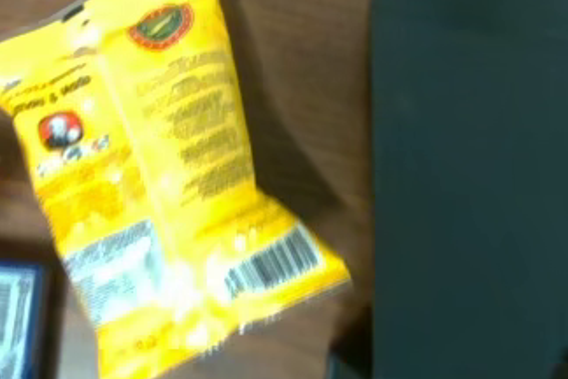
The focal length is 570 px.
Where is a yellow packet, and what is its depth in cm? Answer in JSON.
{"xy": [190, 255], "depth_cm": 21.8}
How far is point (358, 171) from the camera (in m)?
0.271
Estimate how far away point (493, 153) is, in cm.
23.8
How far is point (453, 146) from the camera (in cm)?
23.7
